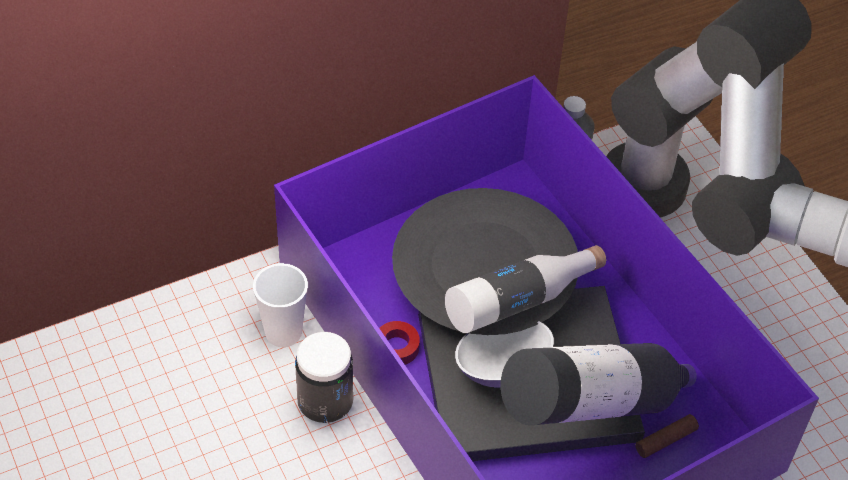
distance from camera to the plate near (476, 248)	2.0 m
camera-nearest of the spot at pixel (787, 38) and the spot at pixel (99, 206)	the spot at pixel (787, 38)
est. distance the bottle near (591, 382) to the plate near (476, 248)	0.3 m
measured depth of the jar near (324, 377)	1.8 m
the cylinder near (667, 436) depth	1.9 m
